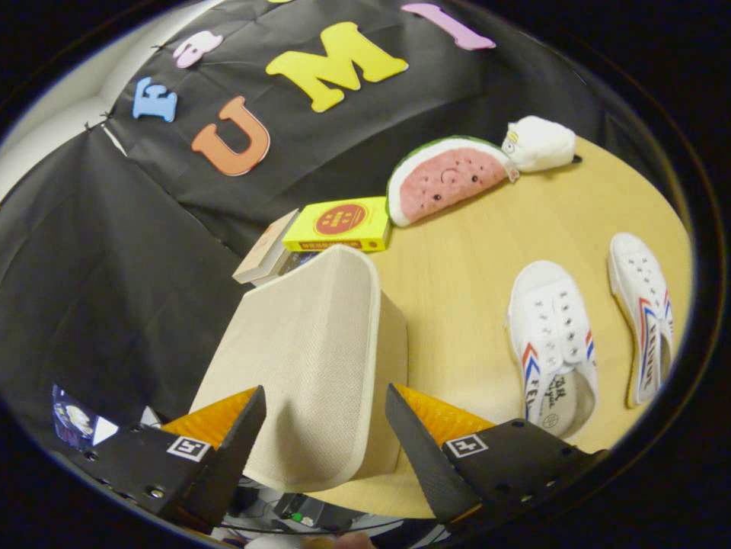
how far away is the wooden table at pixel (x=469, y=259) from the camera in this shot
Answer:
14.7 inches.
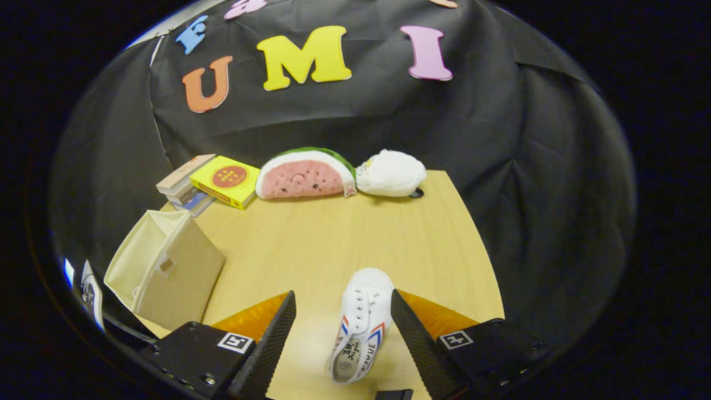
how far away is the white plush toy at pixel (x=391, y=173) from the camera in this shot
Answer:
18.7 inches.
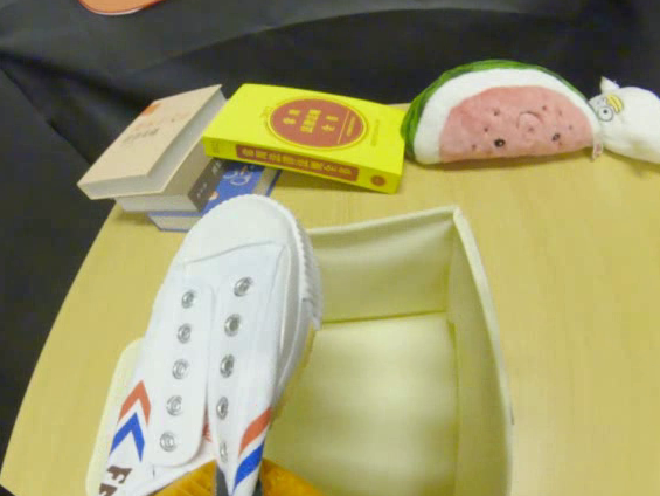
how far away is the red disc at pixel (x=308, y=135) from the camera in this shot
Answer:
19.2 inches.
